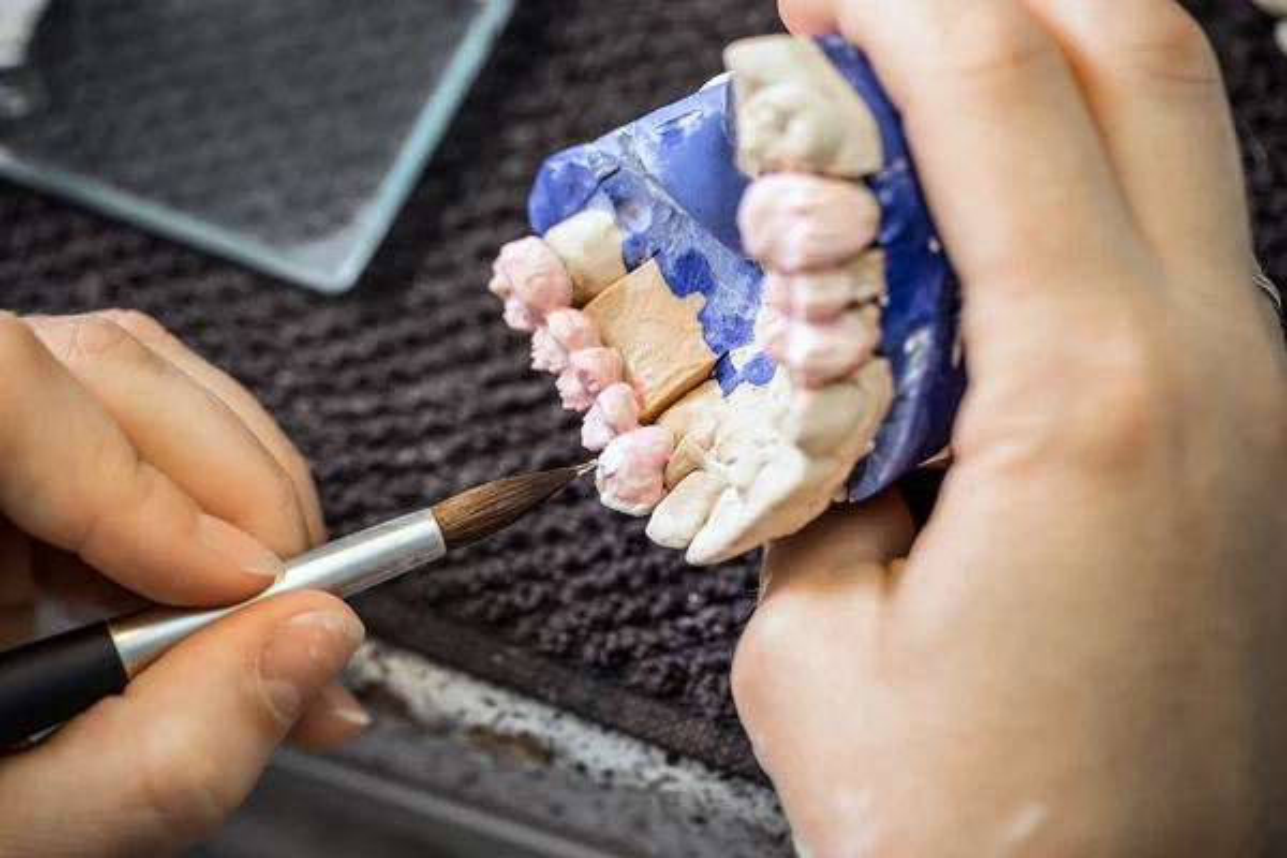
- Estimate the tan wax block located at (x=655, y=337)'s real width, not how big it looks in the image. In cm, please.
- 1.1 cm.
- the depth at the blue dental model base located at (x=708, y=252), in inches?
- 9.8 in.
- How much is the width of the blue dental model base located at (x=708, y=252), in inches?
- 1.9 in.
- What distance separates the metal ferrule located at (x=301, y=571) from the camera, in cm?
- 25.3 cm.
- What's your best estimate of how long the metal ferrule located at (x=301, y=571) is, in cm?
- 4.1 cm.
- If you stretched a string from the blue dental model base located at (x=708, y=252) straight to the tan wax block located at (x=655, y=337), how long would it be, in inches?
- 0.5 in.
